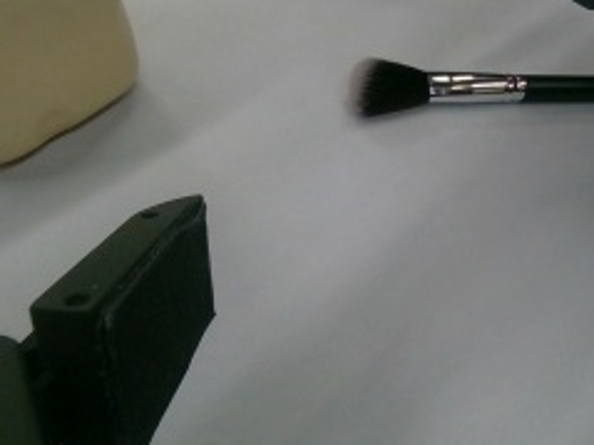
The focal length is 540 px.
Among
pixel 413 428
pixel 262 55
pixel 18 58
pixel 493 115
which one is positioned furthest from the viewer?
pixel 262 55

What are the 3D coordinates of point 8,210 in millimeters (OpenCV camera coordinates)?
(-103, -5, 209)

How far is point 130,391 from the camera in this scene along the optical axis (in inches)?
2.92

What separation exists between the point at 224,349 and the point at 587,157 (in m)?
0.173

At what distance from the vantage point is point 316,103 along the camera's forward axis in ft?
0.795

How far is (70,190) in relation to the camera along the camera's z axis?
21.4 centimetres

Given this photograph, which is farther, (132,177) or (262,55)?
(262,55)

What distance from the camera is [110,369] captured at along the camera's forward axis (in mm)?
70

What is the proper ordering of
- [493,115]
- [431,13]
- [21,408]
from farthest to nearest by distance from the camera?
[431,13] → [493,115] → [21,408]

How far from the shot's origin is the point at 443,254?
19.8 centimetres

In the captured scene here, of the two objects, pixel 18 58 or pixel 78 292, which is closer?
pixel 78 292

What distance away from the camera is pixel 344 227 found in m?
0.205

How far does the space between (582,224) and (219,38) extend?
7.35 inches

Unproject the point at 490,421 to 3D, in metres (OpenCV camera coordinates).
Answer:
(0.061, 0.063, 0.164)

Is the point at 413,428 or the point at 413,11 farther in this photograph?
the point at 413,11

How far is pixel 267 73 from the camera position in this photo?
253mm

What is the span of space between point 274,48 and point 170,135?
0.233 feet

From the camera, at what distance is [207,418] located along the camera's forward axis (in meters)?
0.166

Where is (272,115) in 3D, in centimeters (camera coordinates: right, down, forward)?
(-1.0, -4.6, 23.8)

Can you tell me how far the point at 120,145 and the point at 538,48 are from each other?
0.208 m

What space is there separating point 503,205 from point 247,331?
11.2cm

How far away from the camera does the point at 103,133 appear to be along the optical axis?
231 mm
